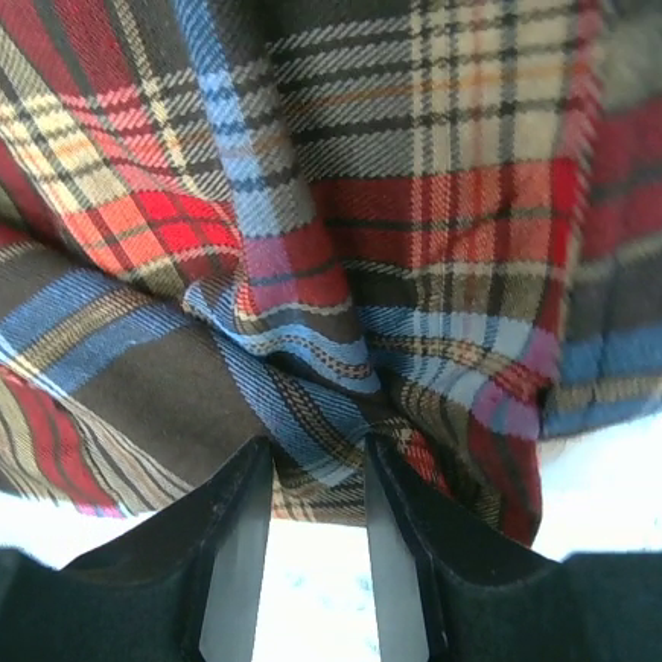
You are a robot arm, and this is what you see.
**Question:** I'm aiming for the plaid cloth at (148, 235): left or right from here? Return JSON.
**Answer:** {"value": "left"}

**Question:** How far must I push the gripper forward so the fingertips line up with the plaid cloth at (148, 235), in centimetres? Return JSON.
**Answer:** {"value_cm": 2.6}

